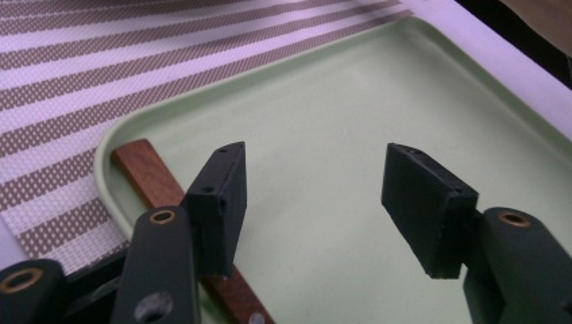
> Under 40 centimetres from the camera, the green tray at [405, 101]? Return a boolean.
True
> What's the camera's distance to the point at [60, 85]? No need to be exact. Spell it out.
Fourteen centimetres.
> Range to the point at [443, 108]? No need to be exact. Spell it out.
Twenty-seven centimetres.
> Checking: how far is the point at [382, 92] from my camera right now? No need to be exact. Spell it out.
Twenty-five centimetres.
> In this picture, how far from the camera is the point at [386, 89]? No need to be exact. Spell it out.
Twenty-five centimetres.
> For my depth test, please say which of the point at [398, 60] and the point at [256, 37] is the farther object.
The point at [398, 60].
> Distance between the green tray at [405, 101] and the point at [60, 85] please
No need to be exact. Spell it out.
Twenty-four centimetres.
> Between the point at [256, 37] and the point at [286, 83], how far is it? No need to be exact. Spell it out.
Five centimetres.
